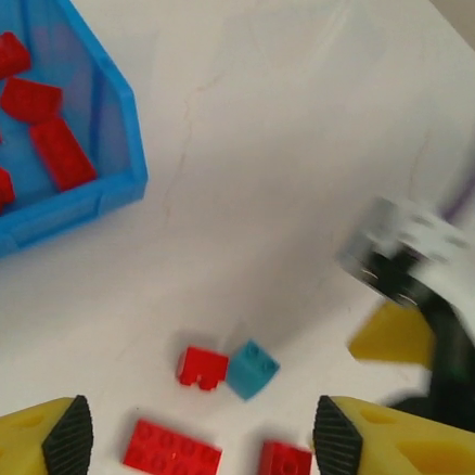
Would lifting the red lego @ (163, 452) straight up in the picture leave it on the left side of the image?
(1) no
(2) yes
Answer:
(2) yes
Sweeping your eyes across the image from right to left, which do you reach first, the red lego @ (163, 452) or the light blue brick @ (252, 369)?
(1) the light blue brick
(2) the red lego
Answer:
(1) the light blue brick
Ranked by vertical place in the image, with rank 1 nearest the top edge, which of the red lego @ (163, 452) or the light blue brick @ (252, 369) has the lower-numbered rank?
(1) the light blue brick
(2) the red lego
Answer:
(1) the light blue brick
